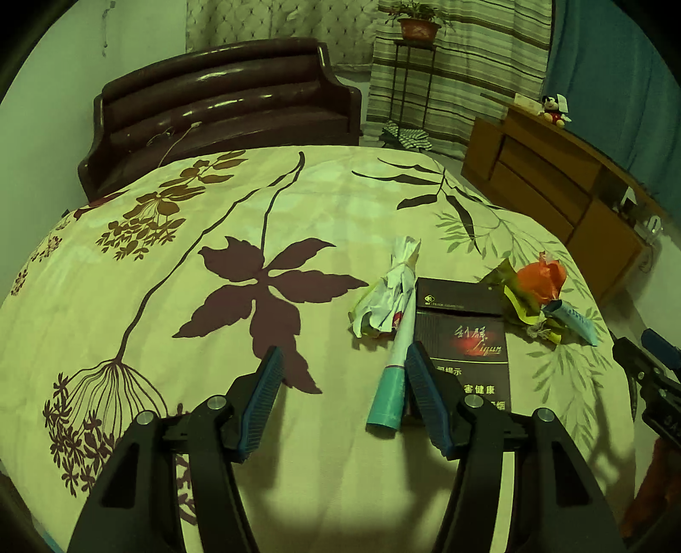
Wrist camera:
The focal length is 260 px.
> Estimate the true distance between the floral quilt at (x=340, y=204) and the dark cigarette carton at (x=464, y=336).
16.6 cm.
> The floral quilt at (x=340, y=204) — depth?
24.0 cm.
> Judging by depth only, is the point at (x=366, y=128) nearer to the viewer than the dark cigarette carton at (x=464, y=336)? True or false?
False.
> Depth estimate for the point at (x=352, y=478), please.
10.0 cm.
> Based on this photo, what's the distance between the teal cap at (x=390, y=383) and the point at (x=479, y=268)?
13.5 cm.
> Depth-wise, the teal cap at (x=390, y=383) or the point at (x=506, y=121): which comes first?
The teal cap at (x=390, y=383).
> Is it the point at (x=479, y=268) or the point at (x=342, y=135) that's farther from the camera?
The point at (x=342, y=135).
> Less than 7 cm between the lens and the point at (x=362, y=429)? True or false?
False.
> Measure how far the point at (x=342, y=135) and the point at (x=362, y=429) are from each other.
180.2 cm.
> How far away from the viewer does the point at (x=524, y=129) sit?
96.8 cm.
